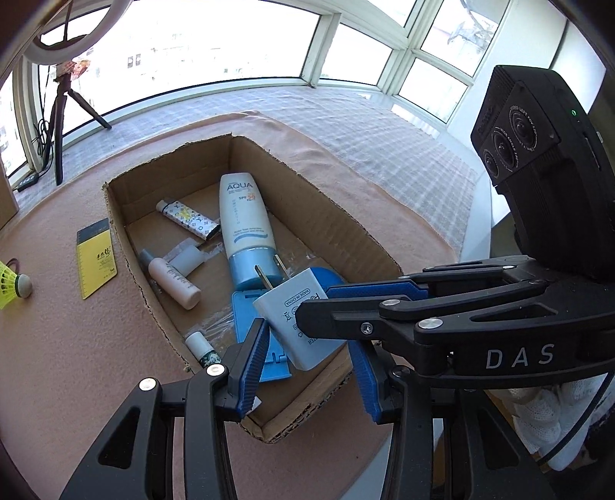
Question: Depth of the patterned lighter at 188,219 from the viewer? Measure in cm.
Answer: 21.6 cm

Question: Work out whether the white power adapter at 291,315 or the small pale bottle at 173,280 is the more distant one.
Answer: the small pale bottle

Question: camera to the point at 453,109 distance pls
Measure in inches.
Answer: 38.7 in

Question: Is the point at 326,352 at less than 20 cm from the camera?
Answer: yes

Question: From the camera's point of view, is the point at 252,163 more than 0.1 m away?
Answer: yes

